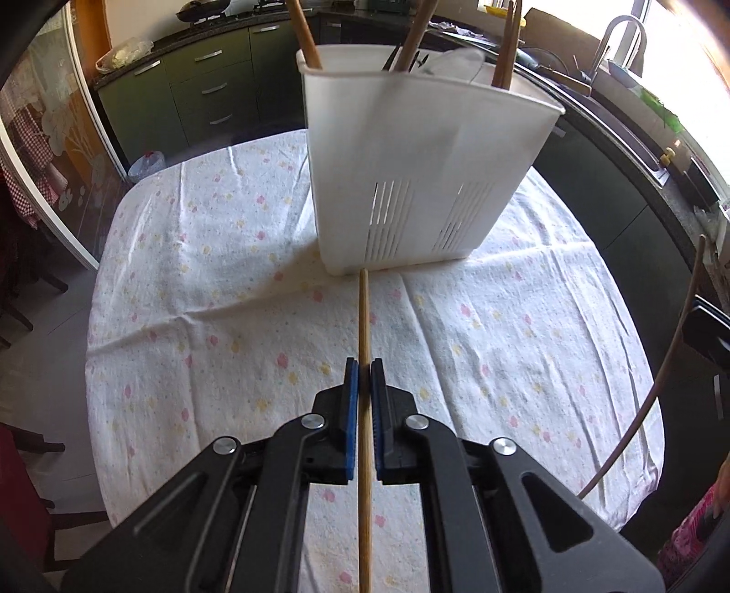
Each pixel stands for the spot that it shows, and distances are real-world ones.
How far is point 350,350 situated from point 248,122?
181.8cm

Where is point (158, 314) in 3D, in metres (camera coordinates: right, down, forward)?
(-0.177, 0.013, 0.196)

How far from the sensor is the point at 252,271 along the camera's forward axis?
0.721 ft

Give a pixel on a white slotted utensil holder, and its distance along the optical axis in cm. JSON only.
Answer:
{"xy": [424, 182], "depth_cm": 14.5}

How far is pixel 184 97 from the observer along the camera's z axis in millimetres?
1013

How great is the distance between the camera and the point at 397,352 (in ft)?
0.65

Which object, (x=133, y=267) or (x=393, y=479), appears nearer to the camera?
(x=393, y=479)

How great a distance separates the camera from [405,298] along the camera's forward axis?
21.8 cm

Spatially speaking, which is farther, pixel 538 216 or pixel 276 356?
pixel 538 216

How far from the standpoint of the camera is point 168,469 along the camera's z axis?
142mm

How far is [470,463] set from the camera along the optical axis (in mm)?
64

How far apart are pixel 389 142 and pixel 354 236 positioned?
75 millimetres

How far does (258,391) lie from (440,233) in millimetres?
172

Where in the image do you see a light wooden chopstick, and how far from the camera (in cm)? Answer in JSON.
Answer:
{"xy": [363, 314], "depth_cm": 14.1}

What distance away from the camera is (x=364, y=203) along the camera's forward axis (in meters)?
0.15

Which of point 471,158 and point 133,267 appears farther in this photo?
point 133,267

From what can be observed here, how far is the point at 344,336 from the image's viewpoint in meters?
0.20

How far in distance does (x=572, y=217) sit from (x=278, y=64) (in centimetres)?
168.9

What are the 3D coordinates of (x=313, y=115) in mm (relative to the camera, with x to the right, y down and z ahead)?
(-21, -78, 100)
